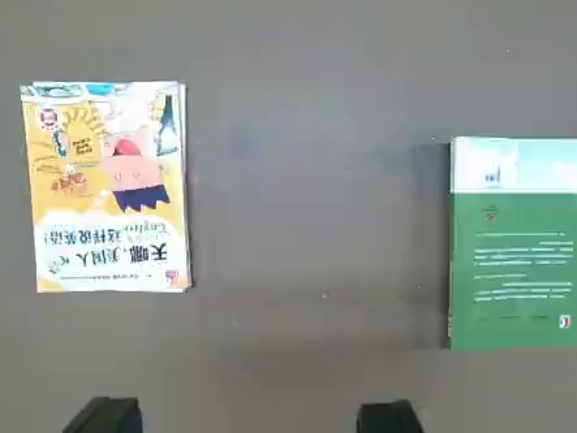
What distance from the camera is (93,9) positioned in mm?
583

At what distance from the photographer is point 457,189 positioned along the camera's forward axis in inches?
21.85

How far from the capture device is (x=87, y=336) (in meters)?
0.60

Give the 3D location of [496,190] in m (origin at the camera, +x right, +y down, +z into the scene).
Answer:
(0.233, -0.029, 0.566)

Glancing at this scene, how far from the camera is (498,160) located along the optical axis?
0.57 metres

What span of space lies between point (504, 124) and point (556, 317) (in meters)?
0.23

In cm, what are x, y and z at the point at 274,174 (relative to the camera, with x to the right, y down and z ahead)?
(-1.7, -4.8, 59.1)

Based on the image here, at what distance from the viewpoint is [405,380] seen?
60.2 centimetres

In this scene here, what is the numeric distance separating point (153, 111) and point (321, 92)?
19.0 centimetres

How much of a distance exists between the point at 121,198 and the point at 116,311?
13.9 centimetres

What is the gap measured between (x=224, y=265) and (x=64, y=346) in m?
0.22

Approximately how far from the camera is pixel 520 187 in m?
0.57

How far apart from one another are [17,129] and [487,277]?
1.866ft

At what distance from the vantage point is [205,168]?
0.59 m

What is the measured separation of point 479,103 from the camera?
0.59 meters

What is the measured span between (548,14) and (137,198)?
507 mm

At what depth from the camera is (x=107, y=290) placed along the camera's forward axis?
594mm

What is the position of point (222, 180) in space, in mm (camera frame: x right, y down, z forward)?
(-77, -42, 591)
